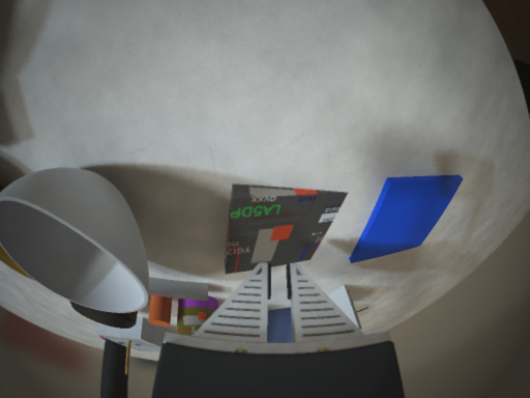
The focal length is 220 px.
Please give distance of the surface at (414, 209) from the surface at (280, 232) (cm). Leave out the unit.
11.9

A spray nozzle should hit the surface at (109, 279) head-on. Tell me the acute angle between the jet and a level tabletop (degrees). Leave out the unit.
22

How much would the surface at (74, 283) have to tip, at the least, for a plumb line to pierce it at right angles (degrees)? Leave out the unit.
77

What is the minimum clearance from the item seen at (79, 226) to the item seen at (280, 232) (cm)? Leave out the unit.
5.1

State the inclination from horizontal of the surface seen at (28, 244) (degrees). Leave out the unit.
74

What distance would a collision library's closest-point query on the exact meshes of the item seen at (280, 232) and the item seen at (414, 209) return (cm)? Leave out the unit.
2.9

